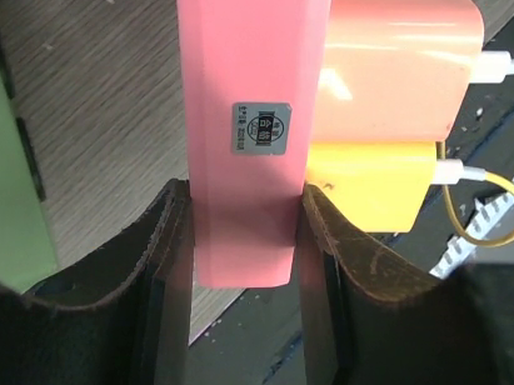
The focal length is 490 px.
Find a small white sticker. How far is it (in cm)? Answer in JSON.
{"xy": [259, 123], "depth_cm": 11.2}
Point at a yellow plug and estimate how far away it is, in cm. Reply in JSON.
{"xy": [375, 183], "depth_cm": 15.0}
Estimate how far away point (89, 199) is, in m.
0.240
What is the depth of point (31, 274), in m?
0.193
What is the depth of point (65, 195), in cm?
23.5
